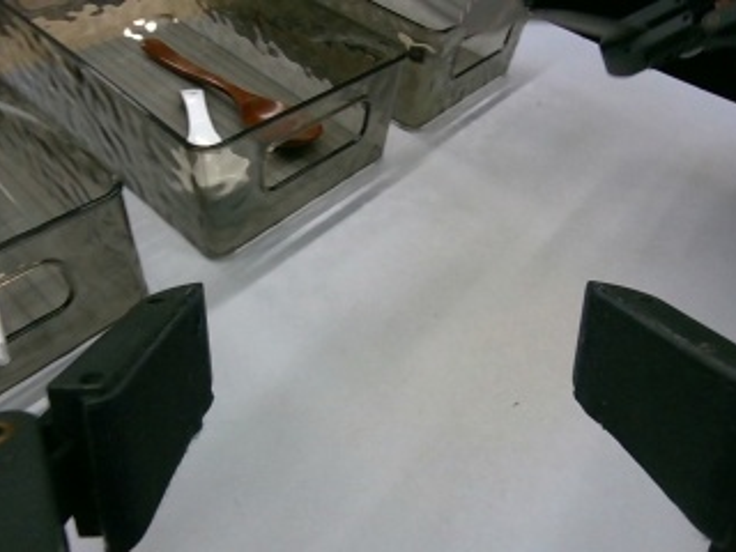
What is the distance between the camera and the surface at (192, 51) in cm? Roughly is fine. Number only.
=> 40
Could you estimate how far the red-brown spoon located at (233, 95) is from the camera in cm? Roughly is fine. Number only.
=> 35
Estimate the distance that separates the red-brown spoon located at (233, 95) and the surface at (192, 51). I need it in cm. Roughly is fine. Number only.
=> 9
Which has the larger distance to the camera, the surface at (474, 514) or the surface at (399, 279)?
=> surface at (399, 279)
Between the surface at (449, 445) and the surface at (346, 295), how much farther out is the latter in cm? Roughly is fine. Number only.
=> 4
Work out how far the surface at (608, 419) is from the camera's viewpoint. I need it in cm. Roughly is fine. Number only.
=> 9
